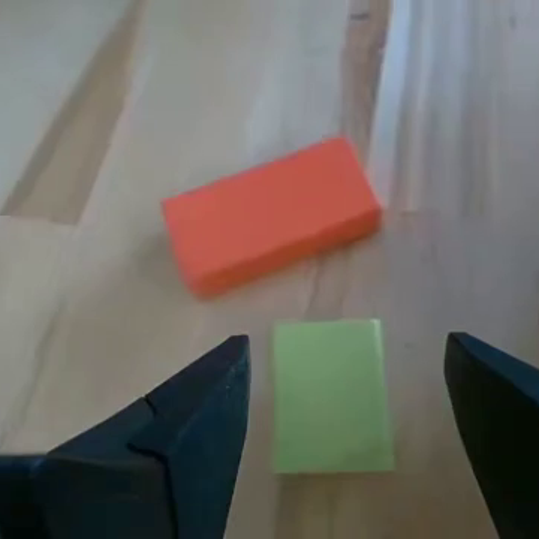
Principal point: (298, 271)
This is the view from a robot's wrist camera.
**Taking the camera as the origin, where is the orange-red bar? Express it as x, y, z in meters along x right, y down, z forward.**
-0.010, -0.016, 0.142

